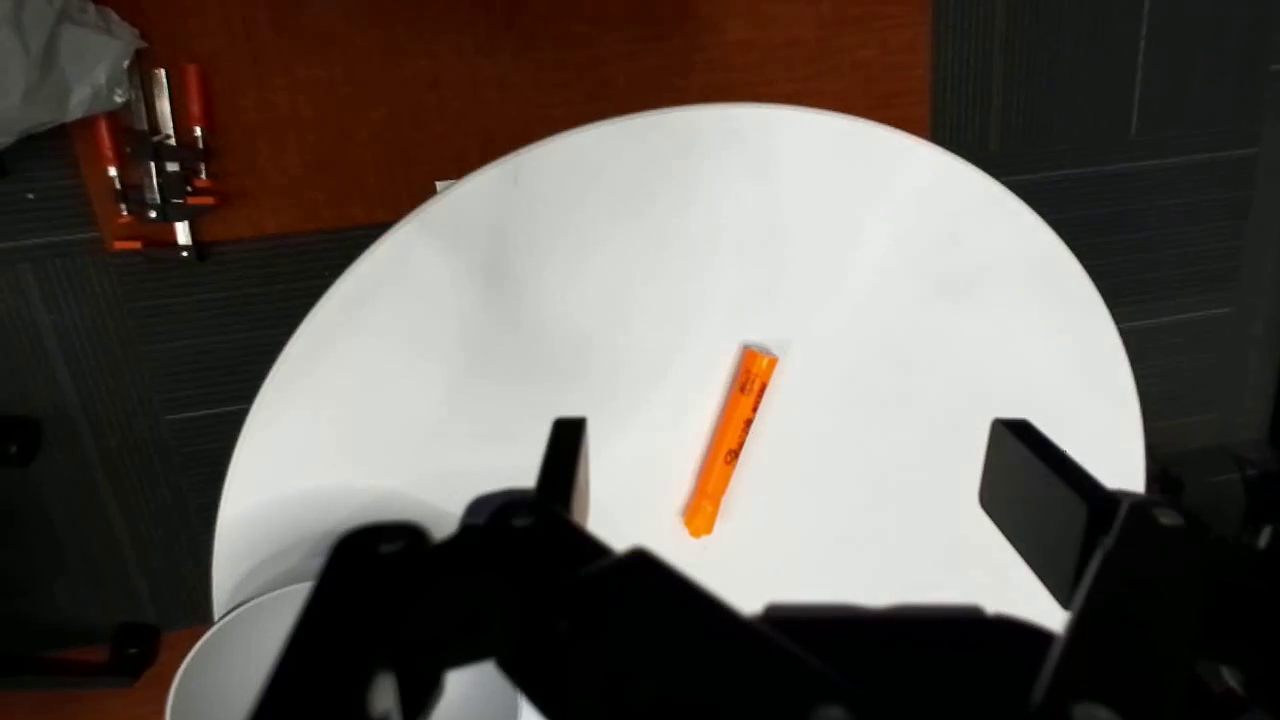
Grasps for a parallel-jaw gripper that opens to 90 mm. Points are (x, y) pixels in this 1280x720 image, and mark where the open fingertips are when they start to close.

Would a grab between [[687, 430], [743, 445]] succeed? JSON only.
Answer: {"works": true}

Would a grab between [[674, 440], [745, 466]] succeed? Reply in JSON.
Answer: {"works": true}

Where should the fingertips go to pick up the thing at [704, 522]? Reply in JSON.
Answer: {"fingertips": [[679, 428], [752, 445]]}

